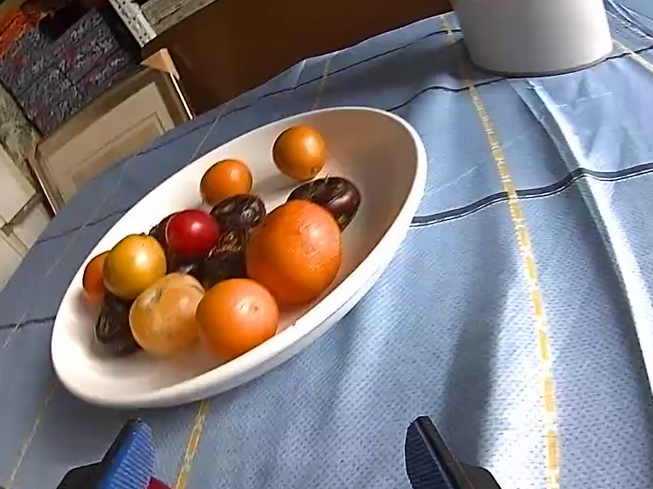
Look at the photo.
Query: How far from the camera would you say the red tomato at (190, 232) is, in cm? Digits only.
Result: 24.6
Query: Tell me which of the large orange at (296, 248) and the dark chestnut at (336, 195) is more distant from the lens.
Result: dark chestnut
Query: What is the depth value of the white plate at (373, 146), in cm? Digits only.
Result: 26.6
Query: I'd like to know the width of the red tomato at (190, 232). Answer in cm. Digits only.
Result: 3.0
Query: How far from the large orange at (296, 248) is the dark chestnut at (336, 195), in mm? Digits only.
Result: 56
